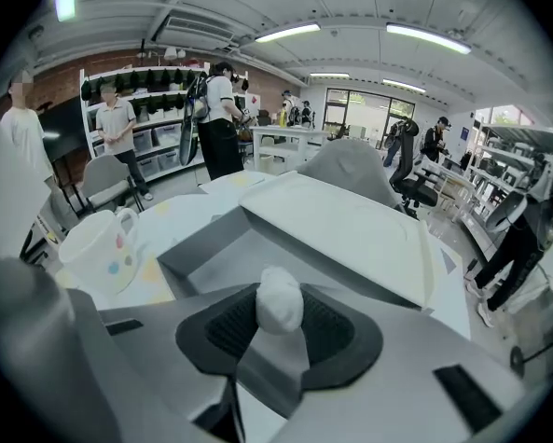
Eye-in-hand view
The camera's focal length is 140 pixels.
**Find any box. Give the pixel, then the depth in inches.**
(225, 251), 8.4 in

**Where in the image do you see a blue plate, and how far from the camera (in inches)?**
I can't spot any blue plate.

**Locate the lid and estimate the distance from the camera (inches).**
(353, 234), 5.8 in

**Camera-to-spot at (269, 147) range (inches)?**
Approximately 54.4 in

